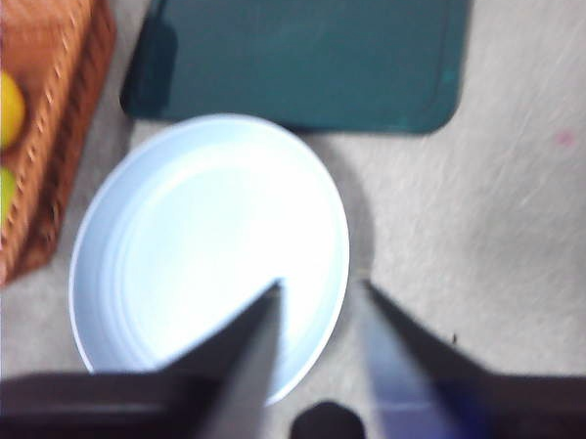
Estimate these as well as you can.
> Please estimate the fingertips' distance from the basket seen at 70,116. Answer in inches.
Approx. 11.8 in.
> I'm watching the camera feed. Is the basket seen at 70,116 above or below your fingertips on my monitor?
Above.
